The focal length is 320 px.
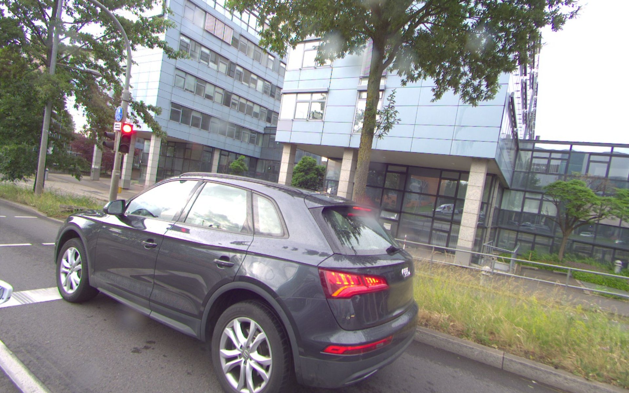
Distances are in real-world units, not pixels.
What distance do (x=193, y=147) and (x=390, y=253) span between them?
3956cm

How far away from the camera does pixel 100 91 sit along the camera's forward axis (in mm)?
15320

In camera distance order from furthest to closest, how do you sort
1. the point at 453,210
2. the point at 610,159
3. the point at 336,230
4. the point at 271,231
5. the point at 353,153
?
1. the point at 610,159
2. the point at 453,210
3. the point at 353,153
4. the point at 271,231
5. the point at 336,230

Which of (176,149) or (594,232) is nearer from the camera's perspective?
(594,232)

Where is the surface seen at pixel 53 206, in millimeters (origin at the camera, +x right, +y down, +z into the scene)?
(-9228, 47, 11358)

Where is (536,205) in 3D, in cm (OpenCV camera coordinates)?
(1850, 2, 2711)

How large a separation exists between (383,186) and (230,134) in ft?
88.0

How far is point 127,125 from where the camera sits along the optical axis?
360 inches

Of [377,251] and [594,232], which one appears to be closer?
[377,251]

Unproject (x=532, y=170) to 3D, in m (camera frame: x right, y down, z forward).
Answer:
(18.34, -2.83, 27.39)

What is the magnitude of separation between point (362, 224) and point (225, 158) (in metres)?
40.0

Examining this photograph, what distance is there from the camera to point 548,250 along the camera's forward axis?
26.6 meters

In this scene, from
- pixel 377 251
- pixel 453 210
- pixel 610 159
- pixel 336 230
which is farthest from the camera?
pixel 610 159

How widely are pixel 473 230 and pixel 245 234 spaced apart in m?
15.2

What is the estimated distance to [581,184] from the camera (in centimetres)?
1799

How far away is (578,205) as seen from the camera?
17.9 m

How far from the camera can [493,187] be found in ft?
72.2

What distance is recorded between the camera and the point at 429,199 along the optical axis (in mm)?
23059

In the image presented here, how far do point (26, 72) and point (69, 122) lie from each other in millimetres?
3616

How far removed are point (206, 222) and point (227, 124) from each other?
38276 millimetres

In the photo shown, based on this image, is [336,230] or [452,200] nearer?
[336,230]

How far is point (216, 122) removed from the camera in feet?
124

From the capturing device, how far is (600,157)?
25997 mm
